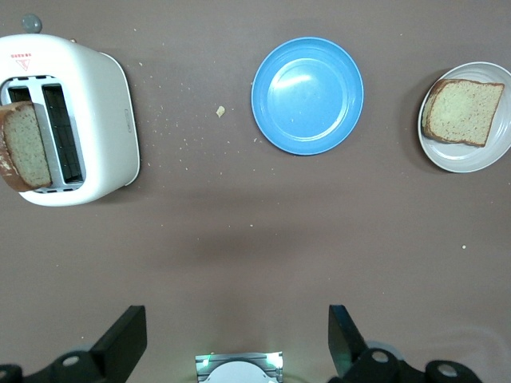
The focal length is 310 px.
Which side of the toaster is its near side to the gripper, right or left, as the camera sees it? Right
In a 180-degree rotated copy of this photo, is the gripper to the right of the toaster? No
